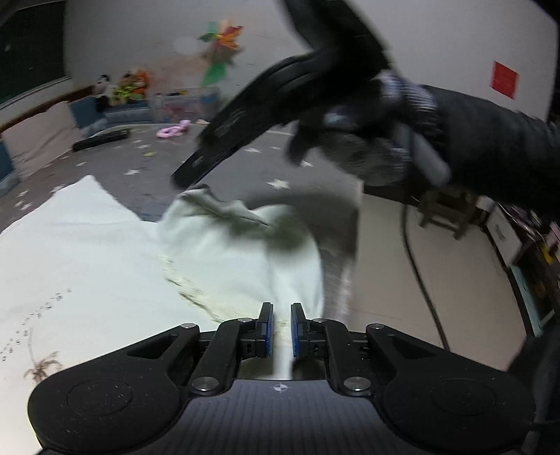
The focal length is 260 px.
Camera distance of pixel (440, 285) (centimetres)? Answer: 107.0
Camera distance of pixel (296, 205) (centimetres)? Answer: 29.4
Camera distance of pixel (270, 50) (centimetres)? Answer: 123.0
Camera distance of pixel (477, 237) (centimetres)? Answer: 140.1
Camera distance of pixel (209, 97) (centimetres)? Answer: 136.9
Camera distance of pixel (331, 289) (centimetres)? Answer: 20.0
